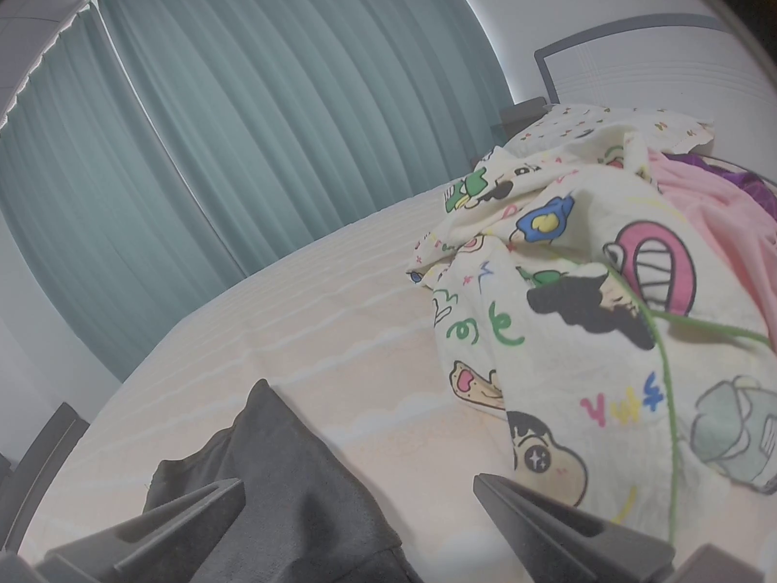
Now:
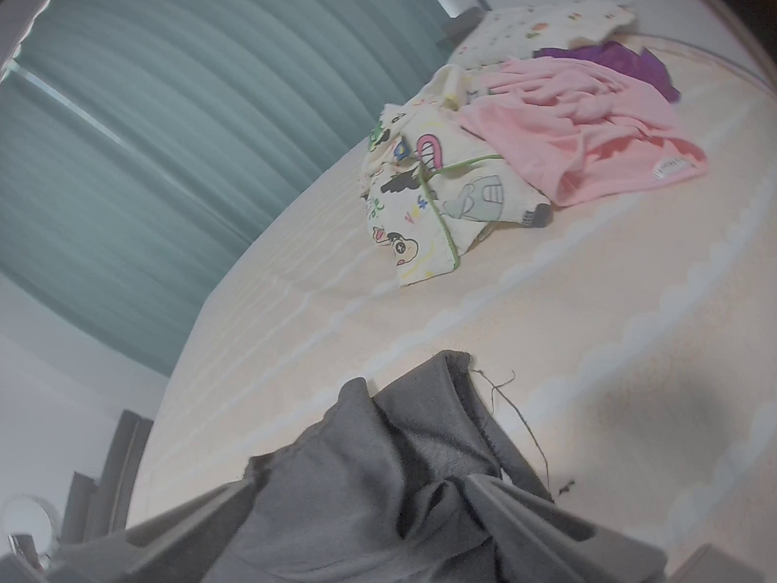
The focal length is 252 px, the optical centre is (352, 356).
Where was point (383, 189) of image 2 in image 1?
[539, 305]
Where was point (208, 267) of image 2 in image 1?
[195, 285]
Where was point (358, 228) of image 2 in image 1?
[400, 330]
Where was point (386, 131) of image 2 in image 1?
[503, 184]
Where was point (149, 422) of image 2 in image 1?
[85, 424]
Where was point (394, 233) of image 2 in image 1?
[534, 417]
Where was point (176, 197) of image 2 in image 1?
[187, 202]
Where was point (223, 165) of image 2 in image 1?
[245, 186]
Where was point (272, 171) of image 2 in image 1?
[292, 208]
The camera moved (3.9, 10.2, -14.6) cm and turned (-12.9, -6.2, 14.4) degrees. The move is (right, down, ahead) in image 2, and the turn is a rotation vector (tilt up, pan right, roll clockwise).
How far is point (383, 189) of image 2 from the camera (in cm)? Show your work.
In image 1: (539, 305)
Lens distortion: too large to triangulate
Depth by eye ~ 21.1 cm
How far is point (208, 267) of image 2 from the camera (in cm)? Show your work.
In image 1: (195, 285)
Lens distortion: too large to triangulate
Depth by eye ~ 150.3 cm
